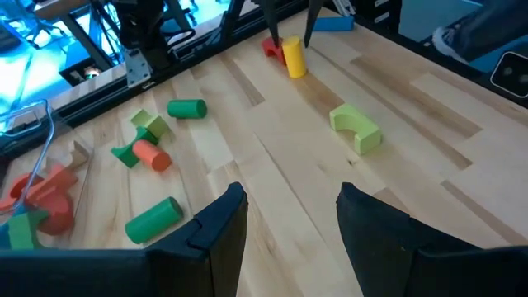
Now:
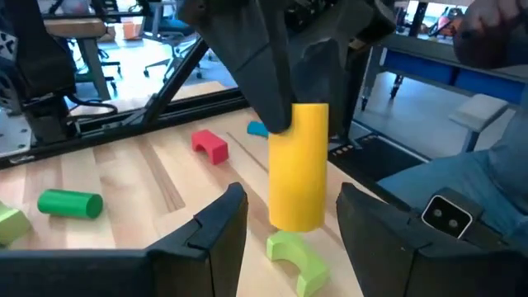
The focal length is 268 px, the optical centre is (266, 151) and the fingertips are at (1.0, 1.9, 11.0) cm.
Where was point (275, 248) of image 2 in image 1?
[336, 120]
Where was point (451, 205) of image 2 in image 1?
[525, 59]
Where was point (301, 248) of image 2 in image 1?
[357, 116]
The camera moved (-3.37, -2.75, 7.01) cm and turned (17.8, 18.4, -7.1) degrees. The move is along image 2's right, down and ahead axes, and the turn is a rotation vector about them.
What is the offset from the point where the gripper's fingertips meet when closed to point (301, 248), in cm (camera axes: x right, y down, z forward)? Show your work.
In image 1: (357, 116)
Lens distortion: small
Corrected for the turn = (357, 116) rotated by (-17.8, -18.4, 7.1) degrees = (266, 206)
Shift in y = 206 - 248 = -42 px
Pixels from centre = 206 - 151 = 55 px
Depth = (focal length * move down - pixels from centre * move ahead) / shift = (268 * (-2.75) - 55 * 7.01) / (-42) = (-737 - 385.55) / (-42) = -1122.55 / (-42) = 26.7 cm
Right of the camera = (x - centre x) * depth / focal length = (301 - 266) * 26.7 / 268 = 3.5 cm
Down from the camera = (y - centre y) * depth / focal length = (248 - 151) * 26.7 / 268 = 9.7 cm
Offset = (right, down, depth) - fingertips = (3.5, 9.7, 26.7) - (1.0, 1.9, 11.0) = (2.5, 7.8, 15.7) cm
Would closing now pinch that exact spot? no
